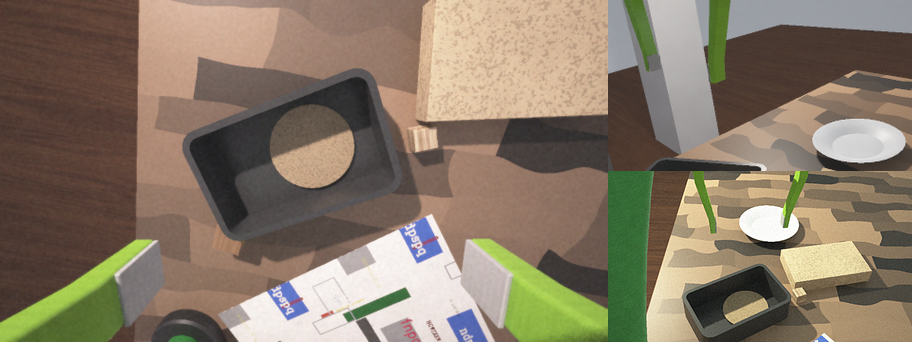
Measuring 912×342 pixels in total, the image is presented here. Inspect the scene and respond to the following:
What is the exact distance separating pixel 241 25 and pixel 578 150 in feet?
1.192

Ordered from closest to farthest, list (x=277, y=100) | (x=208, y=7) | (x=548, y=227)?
(x=277, y=100), (x=208, y=7), (x=548, y=227)

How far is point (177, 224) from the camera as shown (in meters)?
0.318

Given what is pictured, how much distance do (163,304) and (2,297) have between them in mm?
1894

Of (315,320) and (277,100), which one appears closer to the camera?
(277,100)

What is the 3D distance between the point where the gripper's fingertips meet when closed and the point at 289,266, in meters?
0.253

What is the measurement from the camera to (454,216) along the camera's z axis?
301 millimetres

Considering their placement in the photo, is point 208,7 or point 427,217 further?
point 427,217

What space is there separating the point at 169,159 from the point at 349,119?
0.201m

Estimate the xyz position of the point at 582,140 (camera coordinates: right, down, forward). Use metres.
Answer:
(0.284, -0.031, 0.273)

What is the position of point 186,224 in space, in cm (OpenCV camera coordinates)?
(-13.9, 6.4, 31.8)

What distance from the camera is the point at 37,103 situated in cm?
115.5

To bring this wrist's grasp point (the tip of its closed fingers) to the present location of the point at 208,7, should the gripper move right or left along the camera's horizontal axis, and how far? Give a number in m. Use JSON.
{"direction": "left", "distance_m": 0.093}

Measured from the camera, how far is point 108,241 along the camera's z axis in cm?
132.8

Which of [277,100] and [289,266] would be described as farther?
[289,266]

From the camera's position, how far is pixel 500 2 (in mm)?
216

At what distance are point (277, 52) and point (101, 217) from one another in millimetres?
1444

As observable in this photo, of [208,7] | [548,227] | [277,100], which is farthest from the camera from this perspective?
[548,227]

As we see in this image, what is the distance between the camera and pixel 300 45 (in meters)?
0.260

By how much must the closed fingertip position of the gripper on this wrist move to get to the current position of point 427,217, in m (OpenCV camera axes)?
(0.137, 0.022, 0.212)

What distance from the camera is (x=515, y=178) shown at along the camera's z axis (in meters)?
0.287

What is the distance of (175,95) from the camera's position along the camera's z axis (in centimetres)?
27.7

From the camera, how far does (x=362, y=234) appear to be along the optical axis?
31.2 cm

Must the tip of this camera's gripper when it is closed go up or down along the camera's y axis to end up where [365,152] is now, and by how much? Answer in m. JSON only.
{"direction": "up", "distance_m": 0.050}

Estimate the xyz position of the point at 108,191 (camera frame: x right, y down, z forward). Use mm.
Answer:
(-915, 96, 1255)

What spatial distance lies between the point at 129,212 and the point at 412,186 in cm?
138.4

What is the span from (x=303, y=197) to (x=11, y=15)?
1534mm
